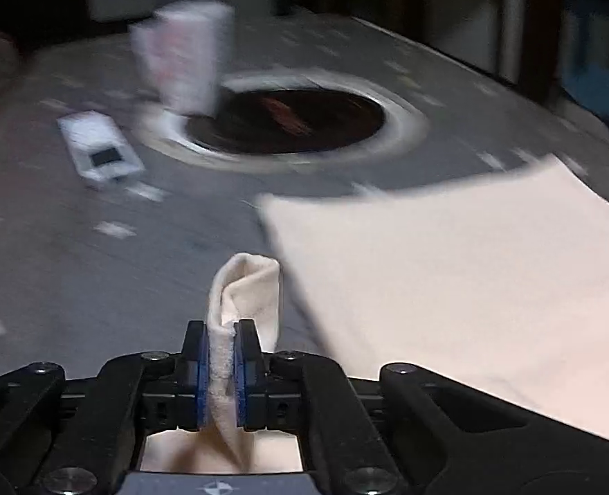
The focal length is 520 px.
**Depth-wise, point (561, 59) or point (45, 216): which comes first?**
point (45, 216)

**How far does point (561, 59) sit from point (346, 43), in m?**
2.220

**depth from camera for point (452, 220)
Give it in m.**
0.361

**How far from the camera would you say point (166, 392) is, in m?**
0.096

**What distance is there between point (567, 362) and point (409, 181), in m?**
0.224

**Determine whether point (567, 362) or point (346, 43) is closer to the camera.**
point (567, 362)

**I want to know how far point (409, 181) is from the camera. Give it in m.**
0.433

